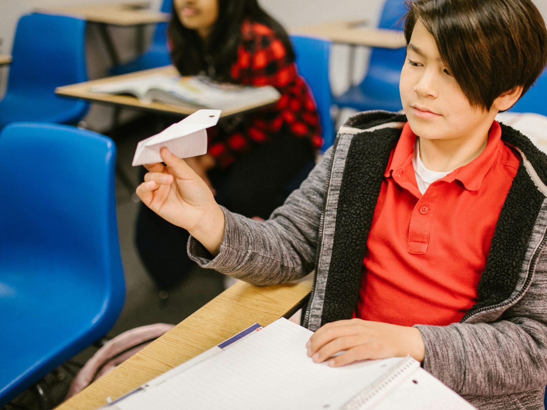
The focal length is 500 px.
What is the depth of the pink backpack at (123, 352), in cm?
114.2
